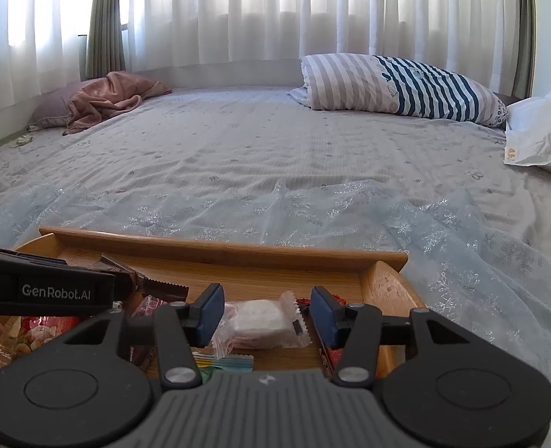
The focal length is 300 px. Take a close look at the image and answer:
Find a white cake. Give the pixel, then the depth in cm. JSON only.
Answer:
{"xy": [262, 321], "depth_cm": 17.7}

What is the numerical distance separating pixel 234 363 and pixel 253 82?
4.776 ft

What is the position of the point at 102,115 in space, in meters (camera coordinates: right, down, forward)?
(-0.598, -0.374, 0.858)

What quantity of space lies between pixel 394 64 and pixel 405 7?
458 millimetres

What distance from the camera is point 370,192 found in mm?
343

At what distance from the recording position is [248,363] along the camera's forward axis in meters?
0.161

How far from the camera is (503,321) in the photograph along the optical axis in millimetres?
179

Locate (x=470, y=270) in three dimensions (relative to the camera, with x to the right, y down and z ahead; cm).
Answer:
(17.9, 4.3, 22.8)

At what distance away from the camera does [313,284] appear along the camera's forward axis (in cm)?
23.1

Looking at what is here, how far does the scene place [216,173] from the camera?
16.89 inches

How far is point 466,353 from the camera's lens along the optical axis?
57 mm

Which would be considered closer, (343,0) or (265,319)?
(265,319)

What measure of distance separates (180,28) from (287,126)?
3.518ft

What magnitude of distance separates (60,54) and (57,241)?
1266 millimetres

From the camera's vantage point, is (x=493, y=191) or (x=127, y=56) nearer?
(x=493, y=191)

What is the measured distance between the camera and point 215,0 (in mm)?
1161

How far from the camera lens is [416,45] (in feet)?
3.805

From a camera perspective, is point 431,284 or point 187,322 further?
point 431,284
